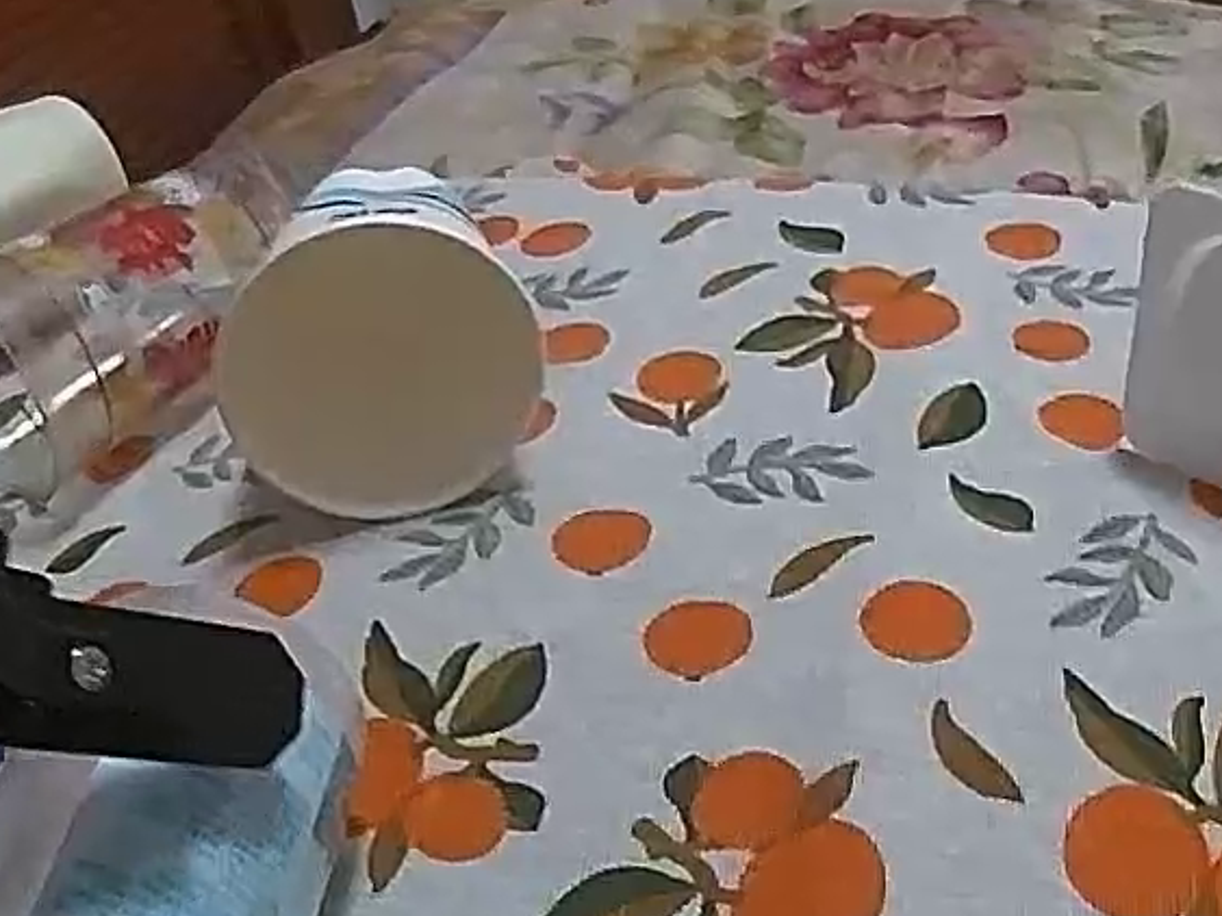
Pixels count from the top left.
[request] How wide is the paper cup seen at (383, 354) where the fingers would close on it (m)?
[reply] roughly 0.068 meters
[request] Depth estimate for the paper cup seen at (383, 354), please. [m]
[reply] roughly 0.277 meters
